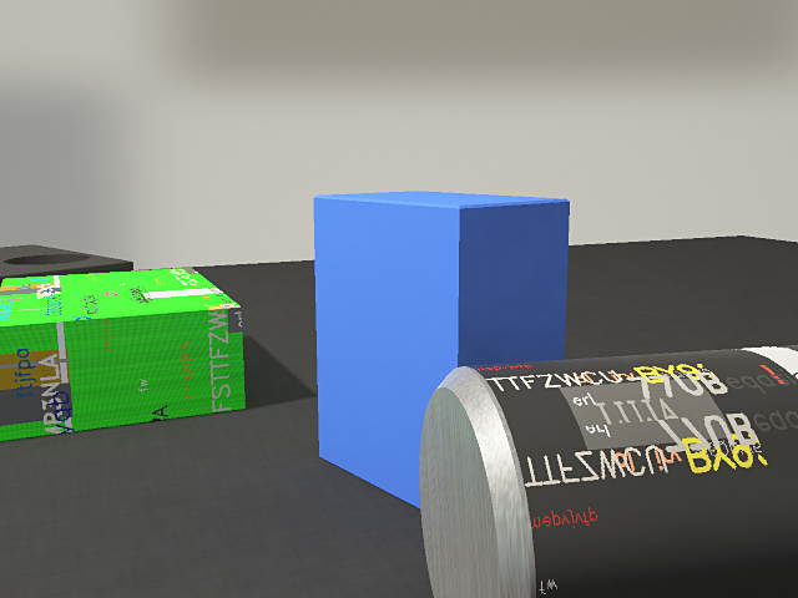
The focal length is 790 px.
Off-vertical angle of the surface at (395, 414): 0°
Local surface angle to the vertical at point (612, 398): 67°
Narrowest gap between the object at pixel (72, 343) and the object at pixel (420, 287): 7 cm
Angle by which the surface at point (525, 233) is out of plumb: 0°
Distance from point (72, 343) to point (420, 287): 16 cm
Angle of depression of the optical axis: 11°
